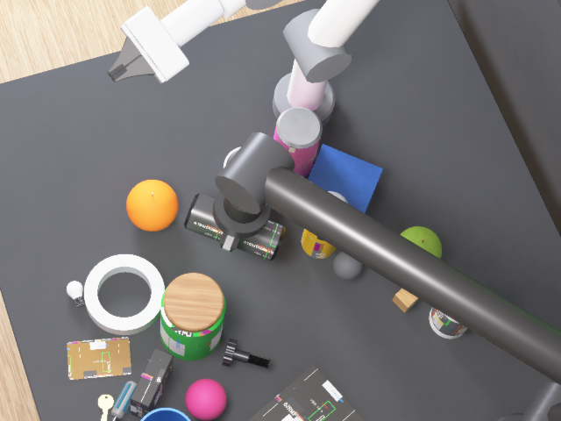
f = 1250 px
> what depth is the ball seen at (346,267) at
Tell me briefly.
The ball seen at (346,267) lies at roughly 178 cm from the camera.
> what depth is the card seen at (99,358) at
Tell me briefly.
The card seen at (99,358) lies at roughly 174 cm from the camera.
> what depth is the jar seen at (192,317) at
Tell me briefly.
The jar seen at (192,317) lies at roughly 162 cm from the camera.
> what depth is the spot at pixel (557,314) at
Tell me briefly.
The spot at pixel (557,314) lies at roughly 183 cm from the camera.
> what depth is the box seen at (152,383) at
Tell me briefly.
The box seen at (152,383) lies at roughly 164 cm from the camera.
